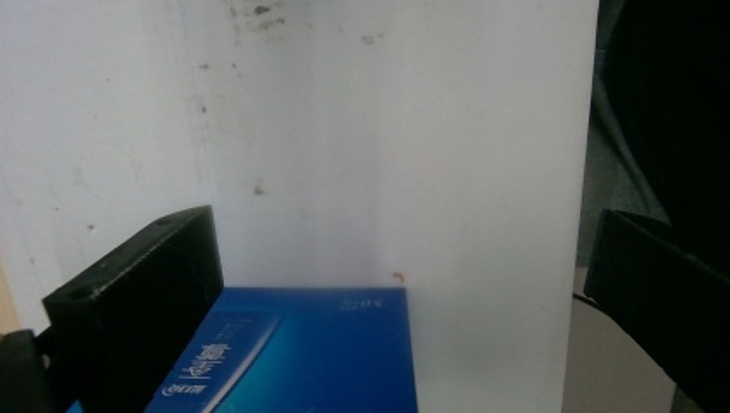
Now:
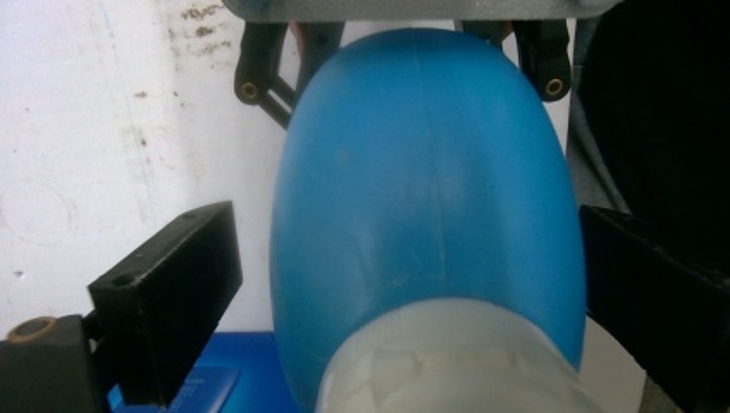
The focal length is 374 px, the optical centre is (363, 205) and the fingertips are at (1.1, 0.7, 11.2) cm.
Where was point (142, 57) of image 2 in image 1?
[206, 33]
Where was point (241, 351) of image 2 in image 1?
[281, 302]
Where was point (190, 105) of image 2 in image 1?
[246, 76]
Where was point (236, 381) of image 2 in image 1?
[279, 324]
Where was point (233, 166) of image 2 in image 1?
[281, 132]
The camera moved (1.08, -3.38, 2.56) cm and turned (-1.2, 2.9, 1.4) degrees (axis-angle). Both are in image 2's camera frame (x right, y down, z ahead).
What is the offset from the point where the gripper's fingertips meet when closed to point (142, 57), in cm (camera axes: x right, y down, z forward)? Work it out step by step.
Match in image 1: (206, 33)
Lens distortion: small
Corrected for the turn = (206, 33) rotated by (1.2, -2.9, -1.4) degrees = (177, 24)
Parallax in x = 177 - 142 = 35 px
Pixels from centre = 177 - 363 = -186 px
Depth = (focal length × move right - pixels from centre × move ahead) / parallax = (374 × 1.08 - (-186) × 2.56) / 35 = (403.92 - (-476.16)) / 35 = 880.08 / 35 = 25.1 cm
Right of the camera ≈ -15.0 cm
Down from the camera ≈ -10.1 cm
From the fingertips = (right, down, depth) - fingertips = (-15.0, -10.1, 25.1) - (1.1, 0.7, 11.2) = (-16.1, -10.8, 13.9) cm
Would closing now pinch that exact spot? no
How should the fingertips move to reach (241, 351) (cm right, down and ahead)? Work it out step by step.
Match in image 1: (281, 302)
Lens distortion: small
Corrected for the turn = (281, 302) rotated by (1.2, -2.9, -1.4) degrees = (264, 297)
Parallax in y = 297 - 351 = -54 px
Pixels from centre = 297 - 205 = 92 px
Depth = (focal length × move down - pixels from centre × move ahead) / parallax = (374 × (-3.38) - 92 × 2.56) / (-54) = (-1264.12 - 235.52) / (-54) = -1499.64 / (-54) = 27.8 cm
Right of the camera = (x - centre x) × depth / focal length = (241 - 363) × 27.8 / 374 = -9.1 cm
Down from the camera = (y - centre y) × depth / focal length = (351 - 205) × 27.8 / 374 = 10.9 cm
From the fingertips = (right, down, depth) - fingertips = (-9.1, 10.9, 27.8) - (1.1, 0.7, 11.2) = (-10.2, 10.2, 16.6) cm
Would closing now pinch that exact spot? no
